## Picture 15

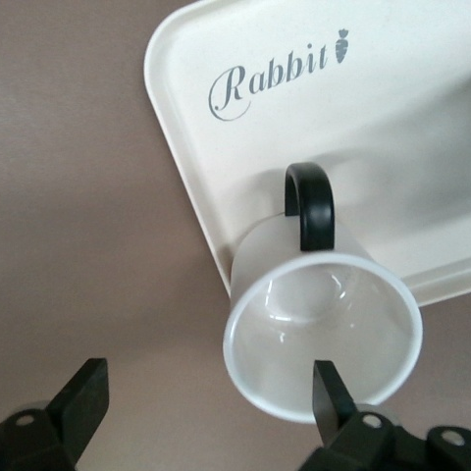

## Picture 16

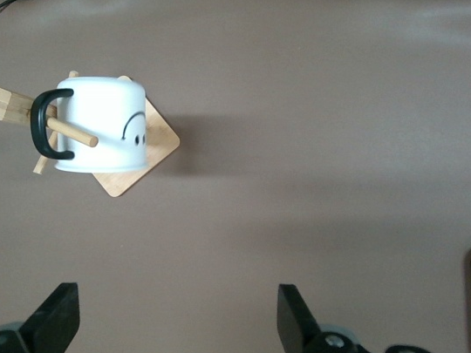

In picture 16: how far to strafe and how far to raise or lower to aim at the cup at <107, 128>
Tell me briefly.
That's 75 millimetres to the left and 91 millimetres up.
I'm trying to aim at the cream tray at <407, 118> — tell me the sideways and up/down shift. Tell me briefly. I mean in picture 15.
Roughly 115 millimetres to the right and 129 millimetres up.
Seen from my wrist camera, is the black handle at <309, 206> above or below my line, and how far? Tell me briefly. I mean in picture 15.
I'd say 76 millimetres up.
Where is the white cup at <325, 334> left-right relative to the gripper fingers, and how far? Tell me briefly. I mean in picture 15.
For the white cup at <325, 334>: 73 millimetres to the right.
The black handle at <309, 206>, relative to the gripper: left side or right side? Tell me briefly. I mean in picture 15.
Right!
